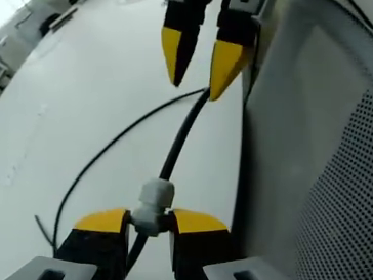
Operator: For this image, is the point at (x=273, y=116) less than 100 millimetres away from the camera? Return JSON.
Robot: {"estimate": false}
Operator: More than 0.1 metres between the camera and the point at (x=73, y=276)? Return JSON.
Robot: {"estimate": false}
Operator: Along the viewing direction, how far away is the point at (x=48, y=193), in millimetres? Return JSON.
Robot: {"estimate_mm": 404}
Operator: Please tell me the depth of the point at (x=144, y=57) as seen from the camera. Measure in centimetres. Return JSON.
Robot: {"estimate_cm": 53.9}
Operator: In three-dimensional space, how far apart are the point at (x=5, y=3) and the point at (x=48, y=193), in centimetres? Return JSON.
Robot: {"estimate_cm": 361.4}
